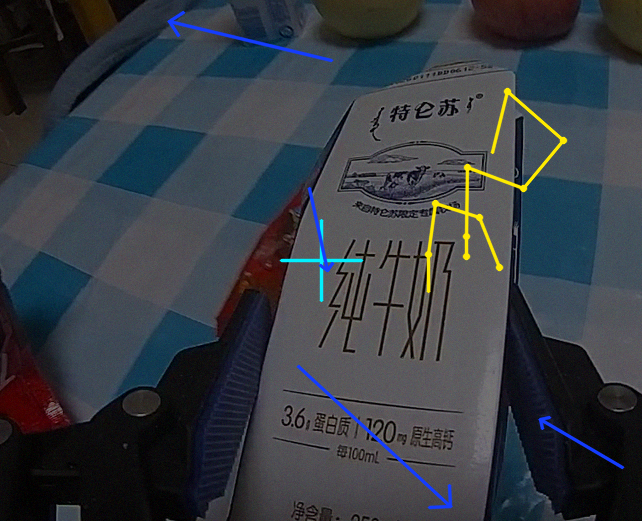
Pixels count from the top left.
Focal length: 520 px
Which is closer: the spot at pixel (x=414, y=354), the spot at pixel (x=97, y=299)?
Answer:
The closer one is the spot at pixel (x=414, y=354).
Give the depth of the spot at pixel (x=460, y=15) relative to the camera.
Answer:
33.1 cm from the camera.
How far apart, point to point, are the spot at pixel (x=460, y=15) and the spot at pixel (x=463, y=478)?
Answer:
Estimated: 32.9 cm.
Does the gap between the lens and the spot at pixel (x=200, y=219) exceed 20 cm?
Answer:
Yes.
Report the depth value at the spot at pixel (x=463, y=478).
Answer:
9.1 cm, roughly.
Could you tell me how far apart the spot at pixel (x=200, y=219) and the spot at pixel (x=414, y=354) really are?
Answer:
Around 17.7 cm.
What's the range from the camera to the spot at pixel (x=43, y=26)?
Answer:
Looks like 122.8 cm.
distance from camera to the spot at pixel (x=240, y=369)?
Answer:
Roughly 10.3 cm.
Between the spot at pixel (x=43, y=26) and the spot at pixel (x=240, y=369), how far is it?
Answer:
I get 151.8 cm.
